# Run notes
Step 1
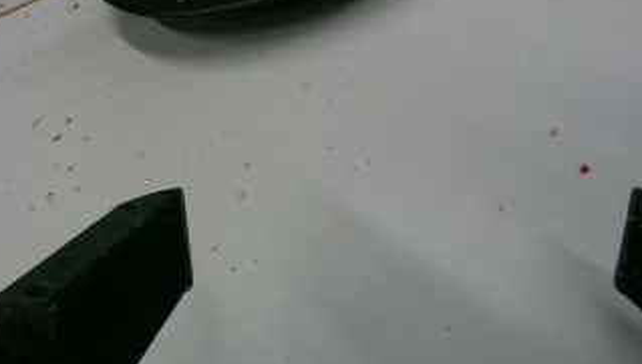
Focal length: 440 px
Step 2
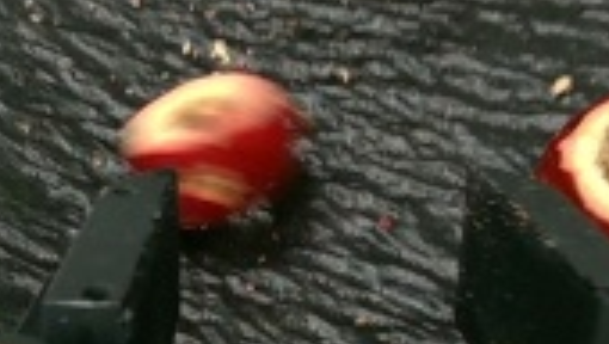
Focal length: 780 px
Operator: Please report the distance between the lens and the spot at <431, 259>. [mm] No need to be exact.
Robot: About 133 millimeters
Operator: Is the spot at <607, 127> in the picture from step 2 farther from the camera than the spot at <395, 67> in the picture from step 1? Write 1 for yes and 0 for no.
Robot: 0
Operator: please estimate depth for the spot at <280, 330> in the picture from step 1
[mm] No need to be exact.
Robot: About 122 millimeters
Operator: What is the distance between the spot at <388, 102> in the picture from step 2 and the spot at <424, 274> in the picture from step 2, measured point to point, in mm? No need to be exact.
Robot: About 37 millimeters
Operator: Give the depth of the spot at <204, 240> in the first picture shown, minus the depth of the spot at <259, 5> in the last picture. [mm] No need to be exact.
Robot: -25 millimeters
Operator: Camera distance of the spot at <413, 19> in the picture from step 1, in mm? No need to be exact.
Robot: About 177 millimeters
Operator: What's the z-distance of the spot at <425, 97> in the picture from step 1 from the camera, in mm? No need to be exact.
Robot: About 152 millimeters
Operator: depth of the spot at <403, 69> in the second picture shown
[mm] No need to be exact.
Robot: About 156 millimeters
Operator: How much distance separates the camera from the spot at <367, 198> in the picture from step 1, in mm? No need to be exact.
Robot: About 137 millimeters
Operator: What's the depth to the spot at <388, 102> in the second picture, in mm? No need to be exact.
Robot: About 152 millimeters
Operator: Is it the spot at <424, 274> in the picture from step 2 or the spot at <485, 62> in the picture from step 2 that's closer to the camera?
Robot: The spot at <424, 274> in the picture from step 2
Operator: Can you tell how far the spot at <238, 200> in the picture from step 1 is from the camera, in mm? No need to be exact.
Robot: About 152 millimeters
